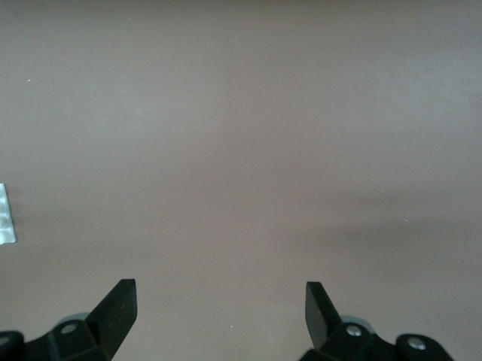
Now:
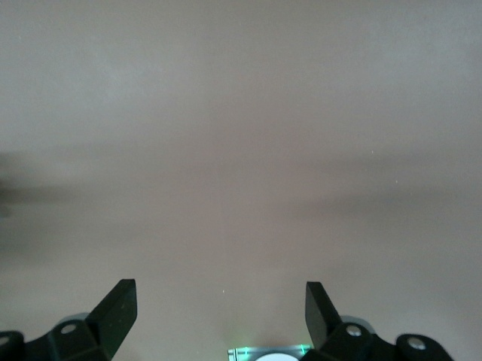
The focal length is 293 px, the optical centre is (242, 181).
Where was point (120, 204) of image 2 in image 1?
[134, 233]
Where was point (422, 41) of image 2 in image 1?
[427, 89]
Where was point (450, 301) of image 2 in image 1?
[467, 348]
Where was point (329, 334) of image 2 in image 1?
on the gripper
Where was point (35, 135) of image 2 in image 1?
[59, 164]
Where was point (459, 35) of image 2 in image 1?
[462, 85]
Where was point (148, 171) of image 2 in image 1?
[164, 202]
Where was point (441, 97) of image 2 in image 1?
[448, 141]
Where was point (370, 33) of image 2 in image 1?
[379, 81]
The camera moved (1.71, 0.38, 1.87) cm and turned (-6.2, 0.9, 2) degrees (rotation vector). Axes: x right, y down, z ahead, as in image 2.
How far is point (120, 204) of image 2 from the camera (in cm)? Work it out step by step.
Same point in image 1: (134, 233)
Lens distortion: small
Corrected for the turn = (134, 233) rotated by (6.2, -0.9, -2) degrees = (132, 205)
Parallax in x = 132 − 120 = 12 px
Pixels from centre = 132 − 242 = -110 px
Depth = (focal length × move right − pixels from centre × move ahead) / parallax = (293 × 1.71 − (-110) × 1.87) / 12 = (501.03 − (-205.7)) / 12 = 706.73 / 12 = 58.9 cm
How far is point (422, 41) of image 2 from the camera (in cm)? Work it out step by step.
Same point in image 1: (427, 89)
Lens distortion: small
Corrected for the turn = (427, 89) rotated by (6.2, -0.9, -2) degrees = (424, 47)
Parallax in y = 47 − 41 = 6 px, too small to triangulate
Estimated depth ≈ 50.5 cm
